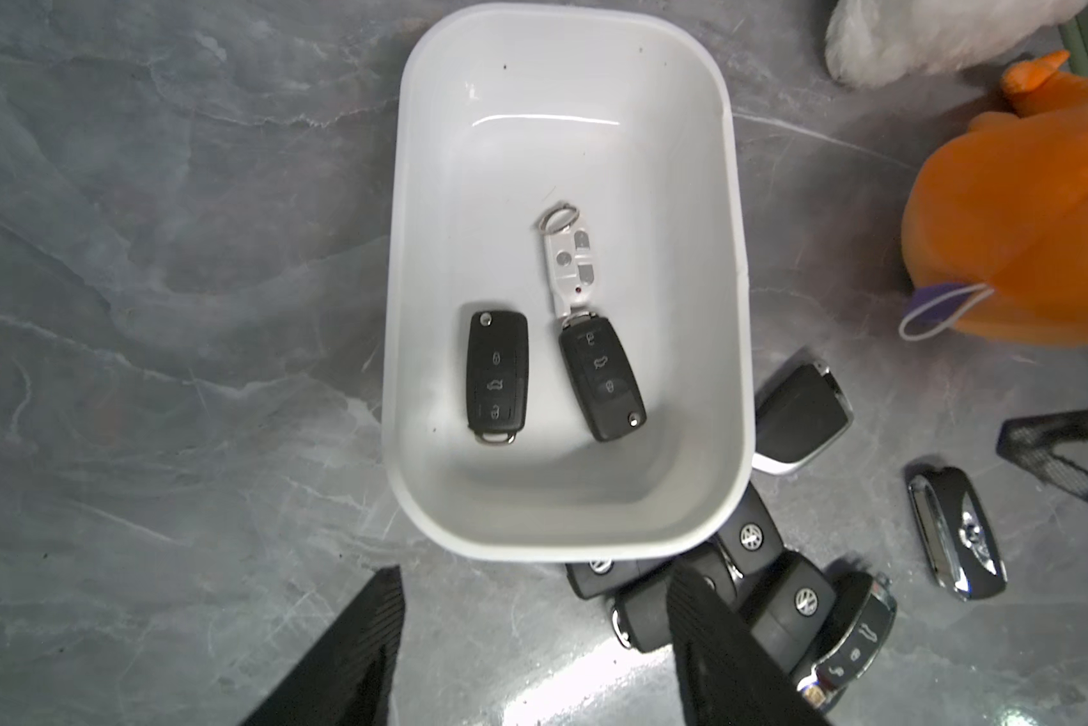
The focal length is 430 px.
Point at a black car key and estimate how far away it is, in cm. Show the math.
Location: (498, 367)
Edges: (466, 376), (527, 376)
Size in pixels = 527 - 466 = 61 px
True size ≈ 3.3 cm
Distance from the camera = focal length × true size / size in pixels = 430 × 3.3 / 61 = 23.3 cm
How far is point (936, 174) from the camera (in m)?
0.245
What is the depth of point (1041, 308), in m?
0.206
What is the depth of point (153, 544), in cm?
22.6
